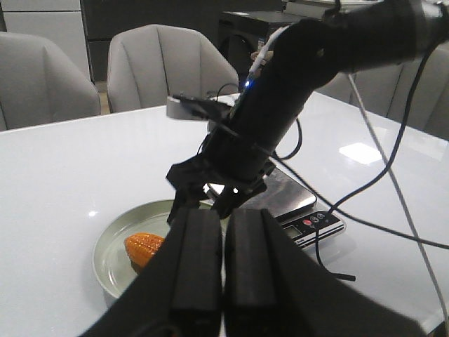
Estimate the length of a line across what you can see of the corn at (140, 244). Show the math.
Physical span: about 3.7 cm
Edge pixels: (130, 258), (150, 234)
Apparent span = sqrt((150 - 130)^2 + (258 - 234)^2) = 31 px
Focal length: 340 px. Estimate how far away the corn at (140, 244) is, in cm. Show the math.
Distance from the camera = focal length * physical span / apparent span = 340 * 3.7 / 31 = 40.6 cm
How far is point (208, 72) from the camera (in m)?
1.291
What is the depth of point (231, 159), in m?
0.342
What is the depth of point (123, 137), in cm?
79.1
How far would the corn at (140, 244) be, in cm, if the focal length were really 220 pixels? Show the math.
Distance from the camera = focal length * physical span / apparent span = 220 * 3.7 / 31 = 26.3 cm
